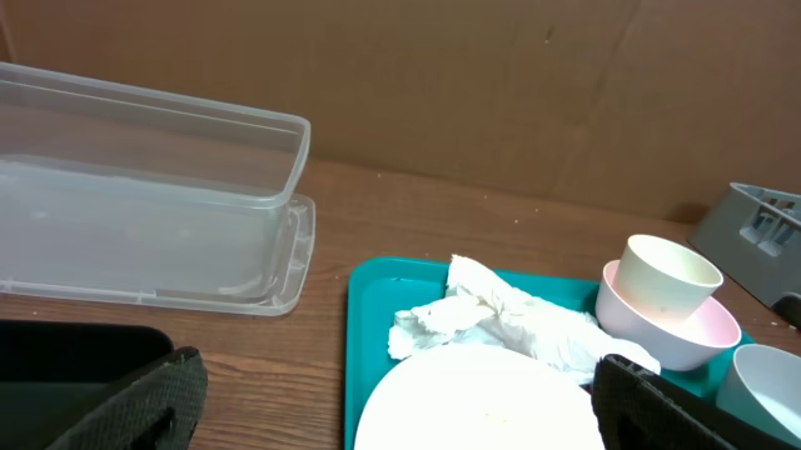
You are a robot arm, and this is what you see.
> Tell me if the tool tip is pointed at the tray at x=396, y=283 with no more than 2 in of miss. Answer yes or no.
no
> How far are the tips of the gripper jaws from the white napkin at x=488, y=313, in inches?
about 10 in
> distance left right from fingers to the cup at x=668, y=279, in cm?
22 cm right
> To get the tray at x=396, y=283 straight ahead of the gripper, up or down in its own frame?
down
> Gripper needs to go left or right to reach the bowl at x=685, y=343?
right
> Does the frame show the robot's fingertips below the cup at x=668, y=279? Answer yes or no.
yes
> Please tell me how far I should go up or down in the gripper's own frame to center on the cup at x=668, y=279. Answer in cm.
11 cm down
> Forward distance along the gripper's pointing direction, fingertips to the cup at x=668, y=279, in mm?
about 207 mm
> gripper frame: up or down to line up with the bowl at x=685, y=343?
down
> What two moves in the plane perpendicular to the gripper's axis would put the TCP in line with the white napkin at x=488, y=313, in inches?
3 in right / 6 in down
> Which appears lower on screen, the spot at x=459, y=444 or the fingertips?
the spot at x=459, y=444
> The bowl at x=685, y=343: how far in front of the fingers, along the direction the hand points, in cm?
about 18 cm
